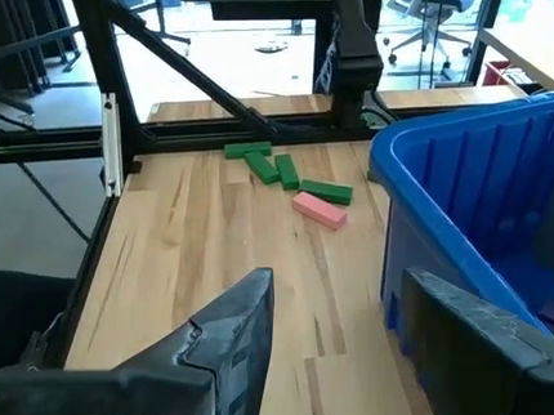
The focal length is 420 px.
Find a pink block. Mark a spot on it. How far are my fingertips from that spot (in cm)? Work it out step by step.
Where the fingertips would meet: pixel (342, 282), depth ~ 10.9 cm
Pink block: pixel (309, 205), depth ~ 56.3 cm
Ahead = object depth - fingertip depth = 56.3 - 10.9 = 45.4 cm
Right of the fingertips ~ 0.0 cm
Down from the fingertips ~ -2.7 cm
Total distance = sqrt(ahead**2 + right**2 + down**2) = sqrt(45.4**2 + 0.0**2 + (-2.7)**2) = 45.5 cm
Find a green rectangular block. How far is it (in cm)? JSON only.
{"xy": [260, 165], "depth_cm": 63.8}
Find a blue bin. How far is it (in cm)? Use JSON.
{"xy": [467, 165], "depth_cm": 37.5}
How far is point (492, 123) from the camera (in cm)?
35.9
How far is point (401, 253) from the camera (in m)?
0.348
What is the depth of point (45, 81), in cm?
248.6
